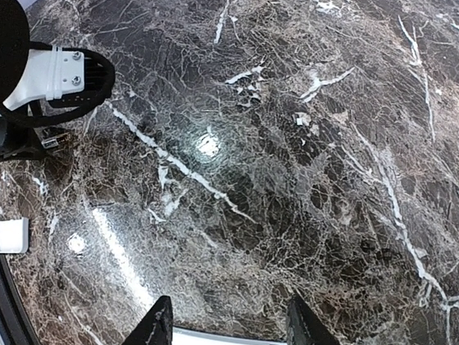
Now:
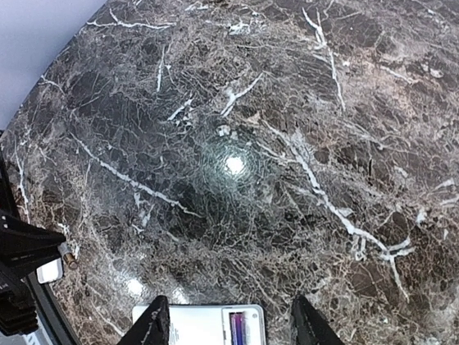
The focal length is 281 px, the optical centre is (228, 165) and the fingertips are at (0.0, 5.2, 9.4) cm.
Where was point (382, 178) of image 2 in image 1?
[456, 225]
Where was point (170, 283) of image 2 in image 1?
[193, 301]
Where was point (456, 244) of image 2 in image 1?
out of view
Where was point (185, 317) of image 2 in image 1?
out of view
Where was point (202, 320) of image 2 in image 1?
out of view
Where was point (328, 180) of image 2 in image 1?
[410, 213]
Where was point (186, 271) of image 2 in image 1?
[220, 290]
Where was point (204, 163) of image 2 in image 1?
[271, 153]
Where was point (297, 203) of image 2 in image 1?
[377, 232]
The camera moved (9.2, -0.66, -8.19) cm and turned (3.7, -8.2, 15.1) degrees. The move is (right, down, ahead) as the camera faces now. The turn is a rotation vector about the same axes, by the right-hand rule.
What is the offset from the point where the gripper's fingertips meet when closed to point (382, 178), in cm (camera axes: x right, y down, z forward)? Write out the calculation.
Match in image 1: (456, 225)
Lens distortion: too large to triangulate
Depth ~ 23.8 cm
Right of the camera ~ 14.5 cm
Down from the camera ~ 1.2 cm
From the fingertips = (right, down, depth) - fingertips = (14.5, 1.2, 23.8) - (0.0, 5.2, 9.4) = (14.5, -4.0, 14.4) cm
Between the fingers? no
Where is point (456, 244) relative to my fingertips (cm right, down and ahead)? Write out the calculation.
Match in image 1: out of view, so can't triangulate
Depth ~ 19.3 cm
Right of the camera ~ 21.0 cm
Down from the camera ~ 7.2 cm
From the fingertips = (right, down, depth) - fingertips = (21.0, 7.2, 19.3) - (0.0, 5.2, 9.4) = (21.0, 2.0, 9.9) cm
Between the fingers? no
